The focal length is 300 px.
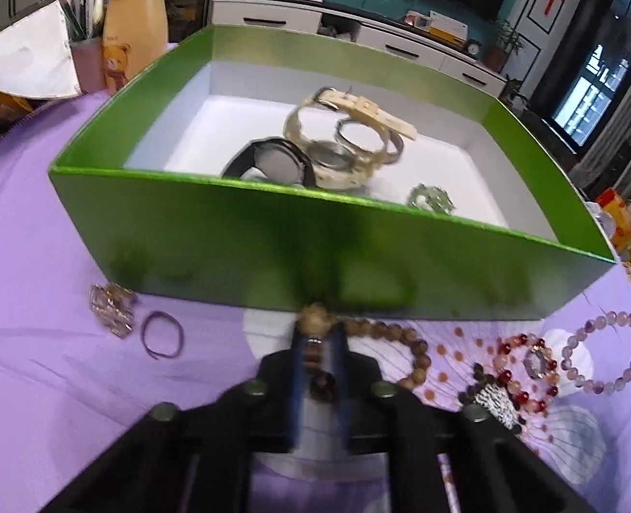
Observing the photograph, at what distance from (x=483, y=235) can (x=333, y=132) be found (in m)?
0.18

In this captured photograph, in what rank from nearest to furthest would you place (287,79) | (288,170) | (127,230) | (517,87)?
(127,230)
(288,170)
(287,79)
(517,87)

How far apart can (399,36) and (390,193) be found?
1.78 m

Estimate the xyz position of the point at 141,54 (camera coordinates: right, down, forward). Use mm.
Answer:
(-164, -190, 196)

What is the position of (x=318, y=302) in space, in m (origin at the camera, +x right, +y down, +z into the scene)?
(0.001, 0.020, 0.127)

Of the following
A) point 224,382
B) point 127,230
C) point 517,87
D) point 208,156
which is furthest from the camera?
point 517,87

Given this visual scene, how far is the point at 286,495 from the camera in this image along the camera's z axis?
8.8 cm

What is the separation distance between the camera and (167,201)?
77mm

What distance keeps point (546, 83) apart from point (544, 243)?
311.4 cm

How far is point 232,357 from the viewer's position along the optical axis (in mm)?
118

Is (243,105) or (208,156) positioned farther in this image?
(243,105)

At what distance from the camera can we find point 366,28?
52.09 inches

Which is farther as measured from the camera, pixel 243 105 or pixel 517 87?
pixel 517 87

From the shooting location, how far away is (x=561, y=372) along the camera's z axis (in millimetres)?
147

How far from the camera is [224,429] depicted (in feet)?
0.20

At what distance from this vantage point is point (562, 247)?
9.6cm

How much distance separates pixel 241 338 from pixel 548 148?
9.751ft

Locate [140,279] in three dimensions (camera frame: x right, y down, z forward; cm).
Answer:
(-7.5, 1.0, 11.2)

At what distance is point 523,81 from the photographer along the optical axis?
1.81m

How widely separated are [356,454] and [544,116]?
3.36 meters

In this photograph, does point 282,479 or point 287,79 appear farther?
point 287,79

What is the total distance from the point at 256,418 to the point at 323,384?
5.1 cm

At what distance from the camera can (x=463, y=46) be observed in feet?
5.11
